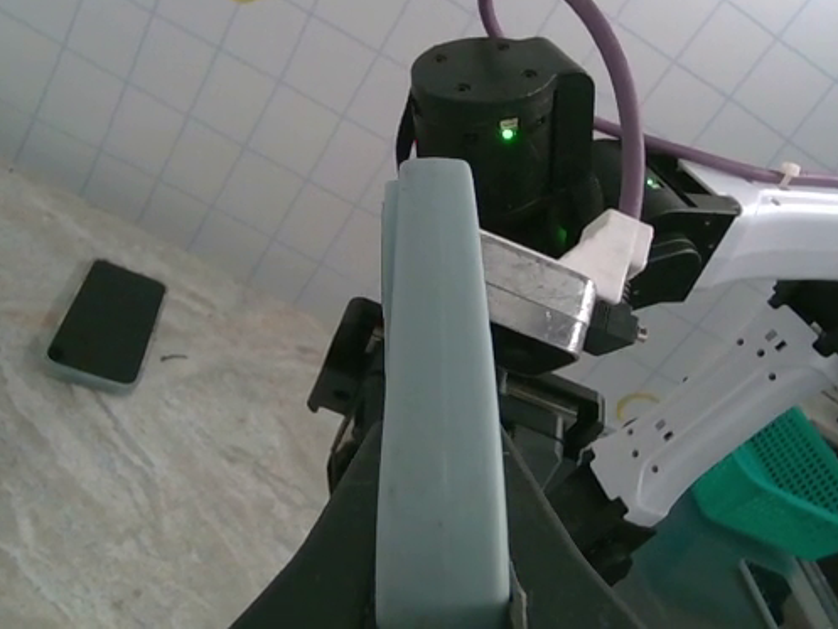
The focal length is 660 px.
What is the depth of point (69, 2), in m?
0.68
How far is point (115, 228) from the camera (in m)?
0.69
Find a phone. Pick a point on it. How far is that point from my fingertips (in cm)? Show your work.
Where the fingertips would meet: pixel (435, 455), depth ≈ 9.6 cm
Phone: pixel (96, 349), depth ≈ 53.2 cm
Forward = object depth - fingertip depth = 53.2 - 9.6 = 43.6 cm
Right of the fingertips ≈ -26.8 cm
Down from the fingertips ≈ 6.6 cm
Distance = sqrt(forward^2 + right^2 + down^2) = sqrt(43.6^2 + (-26.8)^2 + 6.6^2) = 51.6 cm
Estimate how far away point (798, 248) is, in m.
0.36
